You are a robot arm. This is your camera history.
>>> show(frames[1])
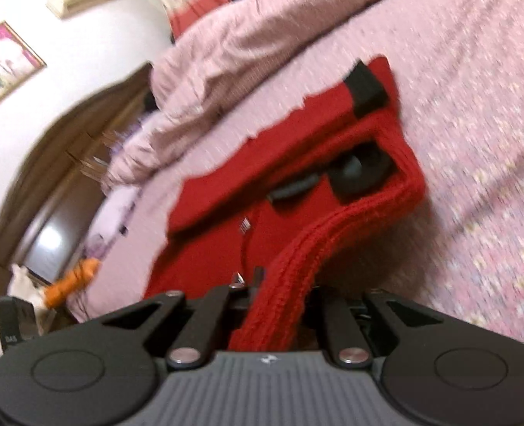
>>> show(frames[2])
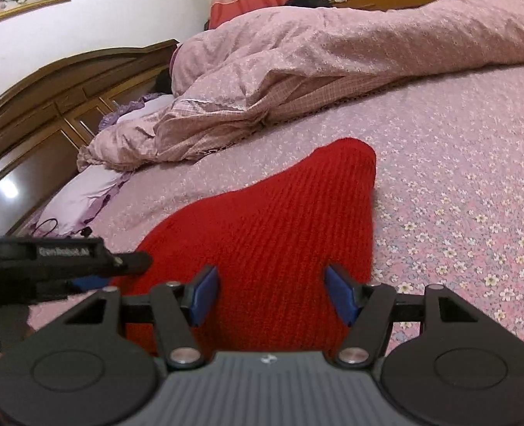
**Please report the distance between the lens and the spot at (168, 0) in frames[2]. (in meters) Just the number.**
1.852

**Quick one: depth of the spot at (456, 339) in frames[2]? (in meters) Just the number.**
0.054

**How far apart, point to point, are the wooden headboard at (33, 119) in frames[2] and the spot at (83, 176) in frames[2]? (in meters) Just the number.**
0.504

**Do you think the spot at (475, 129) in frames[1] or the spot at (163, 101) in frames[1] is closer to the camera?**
spot at (475, 129) in frames[1]

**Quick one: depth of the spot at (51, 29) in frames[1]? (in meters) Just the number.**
1.454

